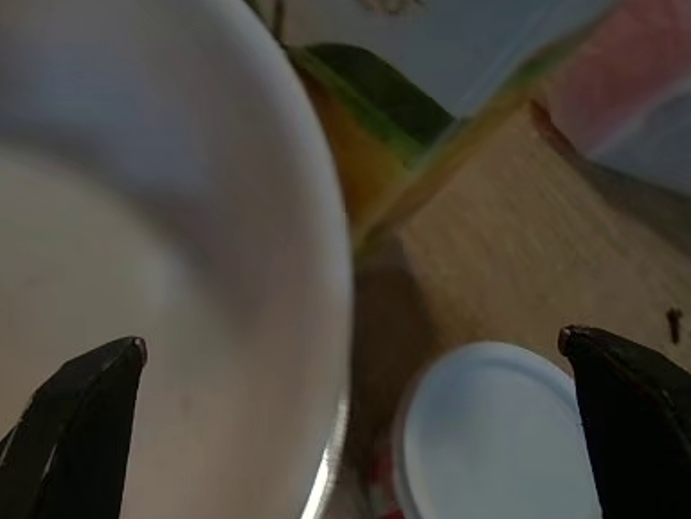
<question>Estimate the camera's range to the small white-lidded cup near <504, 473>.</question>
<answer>0.200 m from the camera.</answer>
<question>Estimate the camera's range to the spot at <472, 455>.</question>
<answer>0.198 m from the camera.</answer>
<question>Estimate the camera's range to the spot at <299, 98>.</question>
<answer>0.156 m from the camera.</answer>
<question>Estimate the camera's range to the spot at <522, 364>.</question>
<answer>0.215 m from the camera.</answer>
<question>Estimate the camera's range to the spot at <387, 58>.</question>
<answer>0.145 m from the camera.</answer>
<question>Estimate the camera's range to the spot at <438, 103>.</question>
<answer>0.144 m from the camera.</answer>
